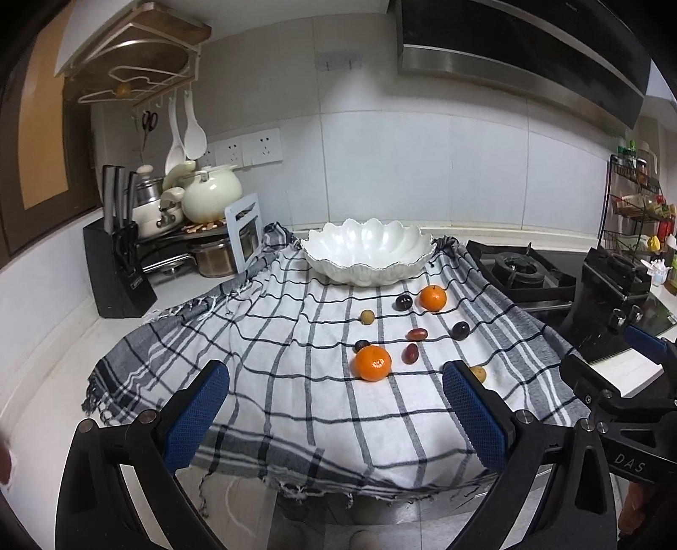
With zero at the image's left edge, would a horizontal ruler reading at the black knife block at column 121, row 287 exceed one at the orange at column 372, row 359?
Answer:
No.
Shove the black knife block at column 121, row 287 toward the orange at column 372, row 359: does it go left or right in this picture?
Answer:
Right.
